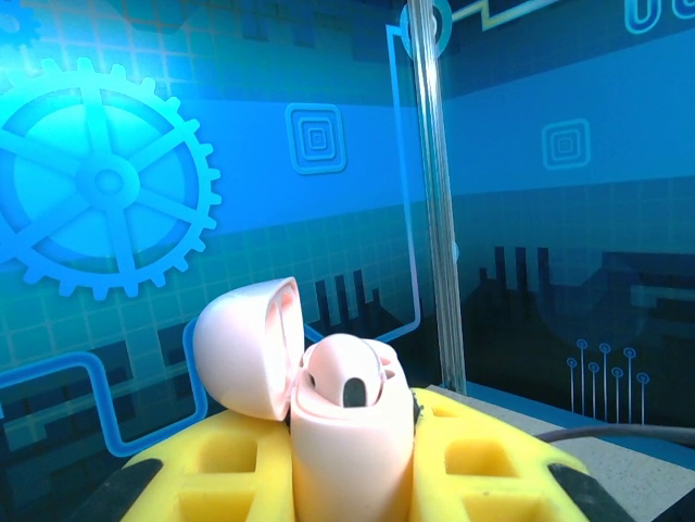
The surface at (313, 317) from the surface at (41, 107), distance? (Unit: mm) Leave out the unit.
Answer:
467
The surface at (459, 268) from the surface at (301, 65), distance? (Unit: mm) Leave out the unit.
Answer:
506
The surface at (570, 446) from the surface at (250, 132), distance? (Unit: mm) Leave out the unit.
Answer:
701
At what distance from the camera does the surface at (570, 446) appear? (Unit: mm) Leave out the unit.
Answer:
666
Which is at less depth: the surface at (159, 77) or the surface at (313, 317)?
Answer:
surface at (159, 77)
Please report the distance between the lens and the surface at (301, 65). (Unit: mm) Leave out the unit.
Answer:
689
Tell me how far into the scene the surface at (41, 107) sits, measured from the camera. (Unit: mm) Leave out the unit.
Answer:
474
